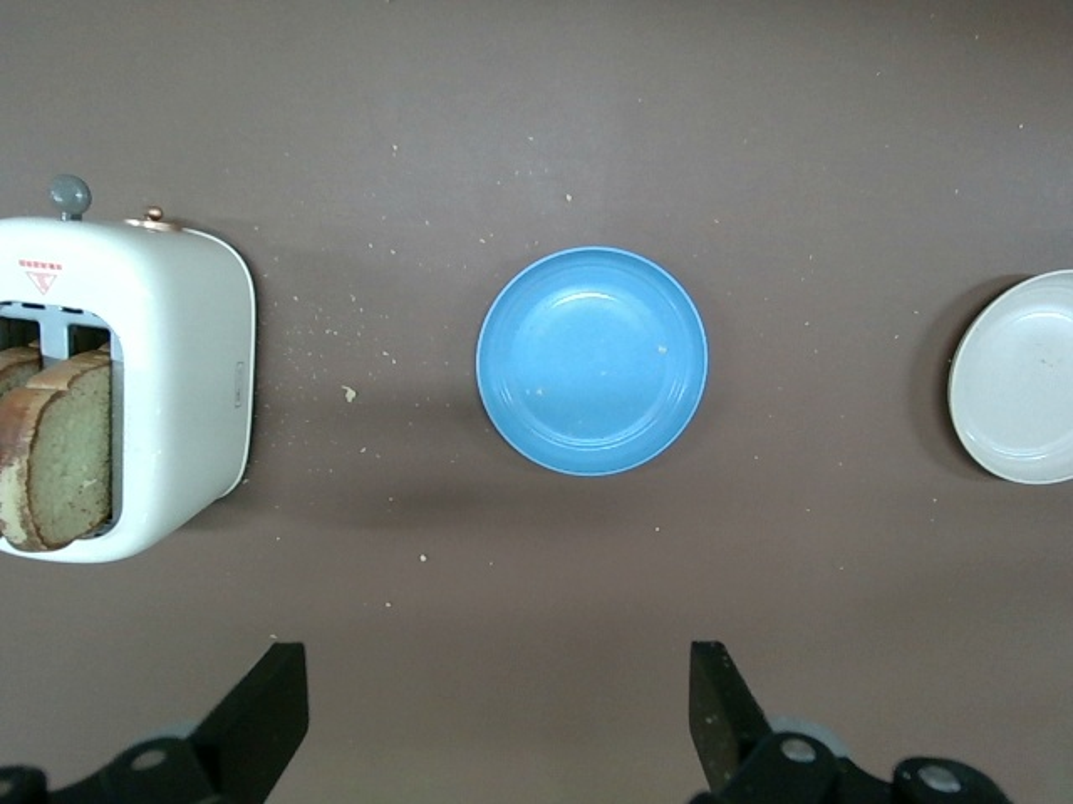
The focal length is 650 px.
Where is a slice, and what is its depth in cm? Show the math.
Pixel: (57, 417)
Endpoints: (55, 365), (55, 548)
Apparent size = 548 - 365 = 183 px
Real size ≈ 10.6 cm
Depth = focal length × real size / apparent size = 650 × 10.6 / 183 = 37.7 cm
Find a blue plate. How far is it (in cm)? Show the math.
Pixel: (590, 347)
Endpoints: (476, 360), (706, 360)
Apparent size = 706 - 476 = 230 px
Real size ≈ 19.8 cm
Depth = focal length × real size / apparent size = 650 × 19.8 / 230 = 56.0 cm
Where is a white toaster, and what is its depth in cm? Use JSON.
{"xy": [158, 288], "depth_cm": 40.2}
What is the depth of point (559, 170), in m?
0.544
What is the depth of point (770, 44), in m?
0.532
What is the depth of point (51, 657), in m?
0.608
